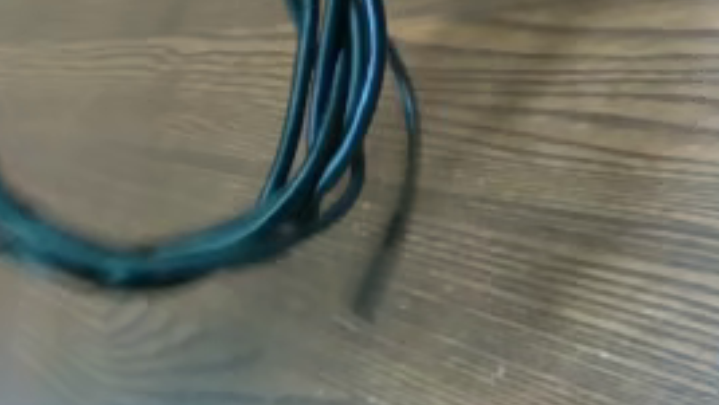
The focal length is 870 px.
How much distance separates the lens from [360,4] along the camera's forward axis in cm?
23.5

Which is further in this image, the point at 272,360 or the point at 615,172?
the point at 272,360

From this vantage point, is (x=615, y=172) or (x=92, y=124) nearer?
(x=615, y=172)

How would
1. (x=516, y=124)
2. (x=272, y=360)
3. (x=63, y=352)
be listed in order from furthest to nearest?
(x=63, y=352) > (x=272, y=360) > (x=516, y=124)

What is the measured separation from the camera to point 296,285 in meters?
0.416

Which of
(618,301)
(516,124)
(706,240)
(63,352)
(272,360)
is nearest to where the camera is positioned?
(706,240)

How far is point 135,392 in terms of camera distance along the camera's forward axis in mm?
514

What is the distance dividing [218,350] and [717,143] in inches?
10.91

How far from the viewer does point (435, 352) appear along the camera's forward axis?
345mm

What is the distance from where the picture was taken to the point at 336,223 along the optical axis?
39.9cm

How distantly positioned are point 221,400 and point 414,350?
138 millimetres

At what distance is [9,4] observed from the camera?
0.817 m

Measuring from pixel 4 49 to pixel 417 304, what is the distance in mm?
609

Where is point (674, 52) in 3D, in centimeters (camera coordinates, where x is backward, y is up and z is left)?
(-28.3, 4.9, -10.2)

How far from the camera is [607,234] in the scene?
0.295 metres

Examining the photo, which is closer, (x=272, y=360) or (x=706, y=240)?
(x=706, y=240)

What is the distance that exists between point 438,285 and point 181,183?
21.5cm

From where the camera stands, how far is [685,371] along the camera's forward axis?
270mm

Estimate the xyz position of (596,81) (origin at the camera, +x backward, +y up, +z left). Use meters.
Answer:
(-0.304, 0.042, -0.082)

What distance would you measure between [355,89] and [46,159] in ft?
1.646

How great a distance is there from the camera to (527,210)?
1.052 feet

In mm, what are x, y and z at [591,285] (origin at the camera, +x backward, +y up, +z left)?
(-297, -27, -76)

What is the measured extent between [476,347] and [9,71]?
0.607 m
